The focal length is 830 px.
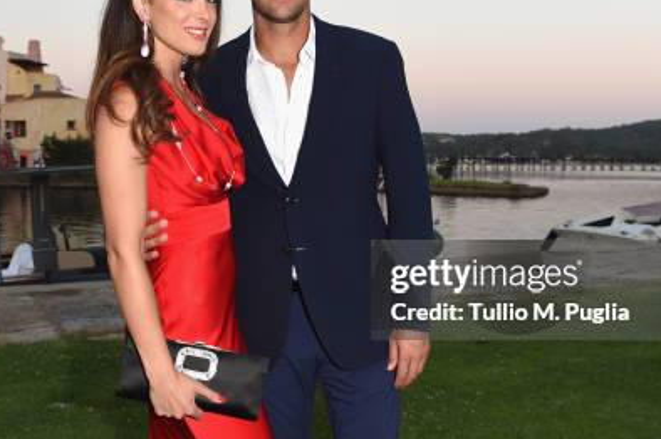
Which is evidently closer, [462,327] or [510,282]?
[462,327]

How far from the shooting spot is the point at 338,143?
293cm

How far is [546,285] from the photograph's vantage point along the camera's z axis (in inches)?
475

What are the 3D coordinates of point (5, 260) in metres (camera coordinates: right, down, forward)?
(-7.40, 0.94, 18.65)

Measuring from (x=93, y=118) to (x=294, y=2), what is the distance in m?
0.98

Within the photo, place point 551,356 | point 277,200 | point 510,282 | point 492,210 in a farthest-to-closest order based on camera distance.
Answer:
point 492,210
point 510,282
point 551,356
point 277,200

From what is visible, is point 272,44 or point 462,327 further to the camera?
point 462,327

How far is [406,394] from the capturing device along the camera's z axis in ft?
20.5

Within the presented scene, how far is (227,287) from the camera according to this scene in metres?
2.44

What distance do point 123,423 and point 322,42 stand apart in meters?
3.52

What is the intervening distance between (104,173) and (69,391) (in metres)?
4.59

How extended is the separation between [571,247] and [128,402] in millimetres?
23096

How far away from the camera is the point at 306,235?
2.91 m

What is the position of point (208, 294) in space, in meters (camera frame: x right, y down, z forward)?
(-0.35, 0.21, 2.37)

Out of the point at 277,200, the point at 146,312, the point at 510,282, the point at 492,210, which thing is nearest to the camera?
the point at 146,312

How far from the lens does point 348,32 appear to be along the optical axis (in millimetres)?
3086

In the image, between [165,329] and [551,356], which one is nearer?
[165,329]

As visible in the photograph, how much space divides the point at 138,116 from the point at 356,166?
0.99m

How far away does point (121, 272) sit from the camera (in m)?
2.19

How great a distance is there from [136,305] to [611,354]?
20.0ft

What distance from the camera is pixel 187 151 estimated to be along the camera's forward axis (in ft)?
7.62

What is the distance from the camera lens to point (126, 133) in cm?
217

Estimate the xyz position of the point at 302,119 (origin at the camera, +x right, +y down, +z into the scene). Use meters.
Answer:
(-0.10, -0.36, 2.98)
